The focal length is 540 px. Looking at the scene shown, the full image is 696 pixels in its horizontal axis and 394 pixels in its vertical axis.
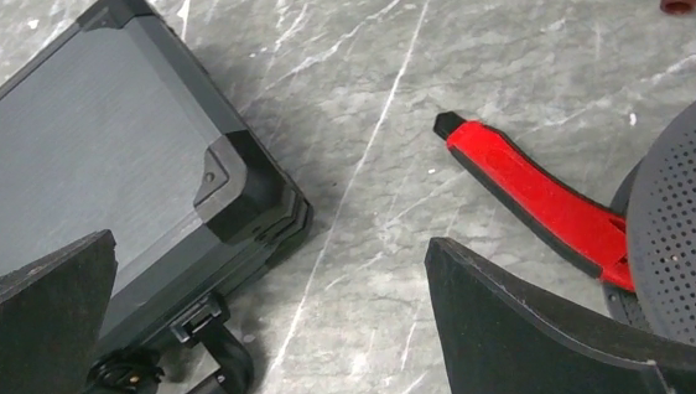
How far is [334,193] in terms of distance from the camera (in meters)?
0.391

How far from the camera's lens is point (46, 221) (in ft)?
1.036

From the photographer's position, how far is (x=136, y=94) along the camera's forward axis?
32.8cm

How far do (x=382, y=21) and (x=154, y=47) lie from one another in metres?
0.180

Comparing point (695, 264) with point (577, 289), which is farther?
point (577, 289)

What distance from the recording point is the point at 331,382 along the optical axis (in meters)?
0.355

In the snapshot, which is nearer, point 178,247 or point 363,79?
point 178,247

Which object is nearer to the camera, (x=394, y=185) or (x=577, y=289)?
(x=577, y=289)

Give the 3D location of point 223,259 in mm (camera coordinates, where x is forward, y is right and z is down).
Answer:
(315, -75, 37)

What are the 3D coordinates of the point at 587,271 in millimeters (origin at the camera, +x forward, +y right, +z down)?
(330, 138, 43)

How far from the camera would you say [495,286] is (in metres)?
0.107

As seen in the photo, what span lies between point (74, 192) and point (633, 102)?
0.361 meters

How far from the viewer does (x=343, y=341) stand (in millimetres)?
361

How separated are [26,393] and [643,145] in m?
0.365

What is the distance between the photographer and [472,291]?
11.7 cm

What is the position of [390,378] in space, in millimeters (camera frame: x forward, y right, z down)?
(348, 26, 115)

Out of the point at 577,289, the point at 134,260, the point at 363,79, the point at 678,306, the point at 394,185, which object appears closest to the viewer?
the point at 678,306

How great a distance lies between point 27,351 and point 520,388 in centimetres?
8.9

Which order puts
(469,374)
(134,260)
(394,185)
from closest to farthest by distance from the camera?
(469,374) → (134,260) → (394,185)

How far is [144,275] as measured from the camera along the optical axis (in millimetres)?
292

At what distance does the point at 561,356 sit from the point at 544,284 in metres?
0.282

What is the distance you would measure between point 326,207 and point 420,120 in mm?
92

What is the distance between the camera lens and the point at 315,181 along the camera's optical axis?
0.398 metres
